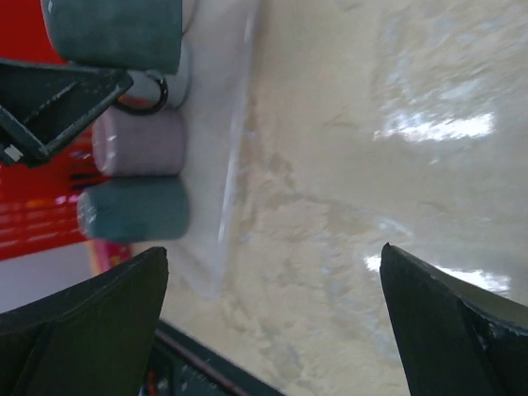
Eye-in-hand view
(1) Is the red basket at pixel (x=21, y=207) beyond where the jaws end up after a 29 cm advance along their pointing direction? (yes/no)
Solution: No
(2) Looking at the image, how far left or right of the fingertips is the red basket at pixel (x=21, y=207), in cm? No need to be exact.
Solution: Left: 31 cm
